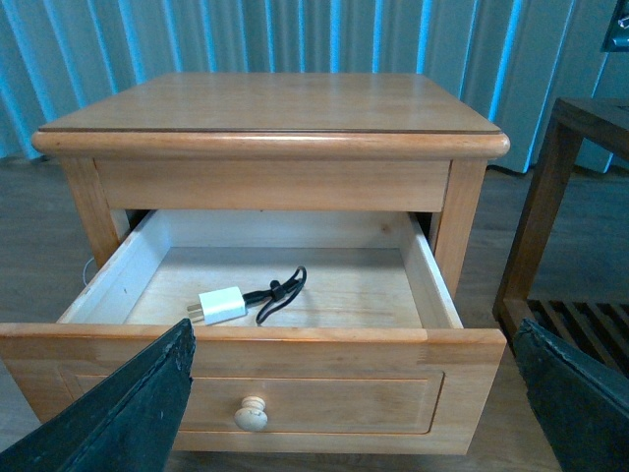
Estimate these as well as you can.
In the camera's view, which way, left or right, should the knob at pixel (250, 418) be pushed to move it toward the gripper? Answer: Right
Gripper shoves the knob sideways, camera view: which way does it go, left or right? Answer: Left
